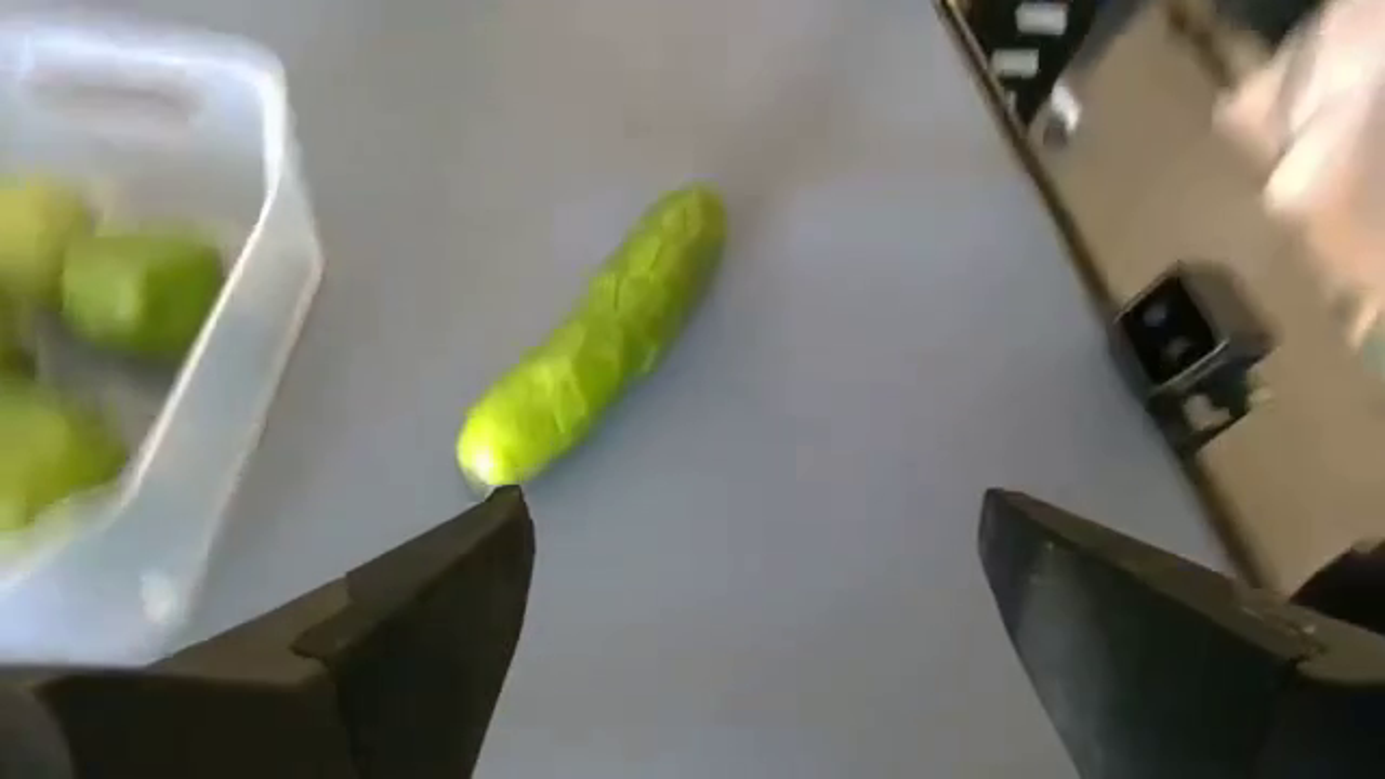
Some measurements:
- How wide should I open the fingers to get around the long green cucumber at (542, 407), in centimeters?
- 3.3 centimeters.
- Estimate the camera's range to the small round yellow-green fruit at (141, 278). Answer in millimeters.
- 234 millimeters.
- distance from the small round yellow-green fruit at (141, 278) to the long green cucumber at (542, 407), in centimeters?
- 14.2 centimeters.
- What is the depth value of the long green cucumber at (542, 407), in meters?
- 0.238 meters.
